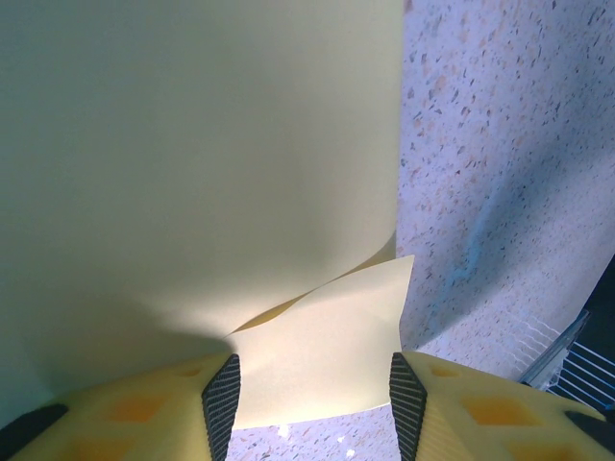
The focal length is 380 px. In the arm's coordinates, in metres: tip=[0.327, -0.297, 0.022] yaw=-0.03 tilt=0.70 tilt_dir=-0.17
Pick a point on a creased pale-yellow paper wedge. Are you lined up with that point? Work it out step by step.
Creased pale-yellow paper wedge: at (332, 344)
Where the gripper would land if lowered straight down: (284, 338)
Gap right in the image ≈ 0.017 m
Gap up in the image ≈ -0.015 m
Image right, in the arm's axes = (cos(yaw), sin(yaw)) = (cos(-0.03), sin(-0.03)) = (1.000, -0.030)
Image up, in the arm's axes = (-sin(yaw), cos(yaw)) = (0.030, 1.000)
Move = gap right * image right + gap up * image up = 0.017 * (1.000, -0.030) + (-0.015) * (0.030, 1.000) = (0.017, -0.016) m
Target = tip + move = (0.327, -0.297) + (0.017, -0.016) = (0.344, -0.313) m
Length of the move = sqrt(0.017^2 + (-0.016)^2) = 0.023 m
Lined up (within 0.02 m)? 0.023 >= 0.02, so no
